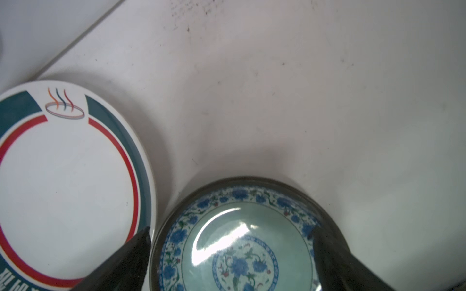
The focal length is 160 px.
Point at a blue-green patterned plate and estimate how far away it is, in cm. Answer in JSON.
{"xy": [232, 241], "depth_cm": 13.1}
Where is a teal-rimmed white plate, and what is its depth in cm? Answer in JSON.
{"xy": [78, 188], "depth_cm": 14.2}
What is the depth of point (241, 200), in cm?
12.7
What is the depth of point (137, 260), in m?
0.080
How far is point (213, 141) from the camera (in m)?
0.134
